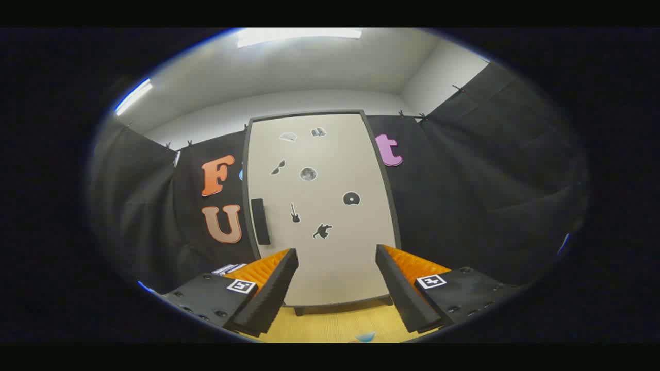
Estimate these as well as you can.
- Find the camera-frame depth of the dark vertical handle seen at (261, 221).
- 38.9 centimeters
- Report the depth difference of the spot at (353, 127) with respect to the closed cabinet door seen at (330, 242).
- 8.0 centimeters
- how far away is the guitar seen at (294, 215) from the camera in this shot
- 41.3 centimeters
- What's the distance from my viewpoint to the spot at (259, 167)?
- 43.2 centimeters
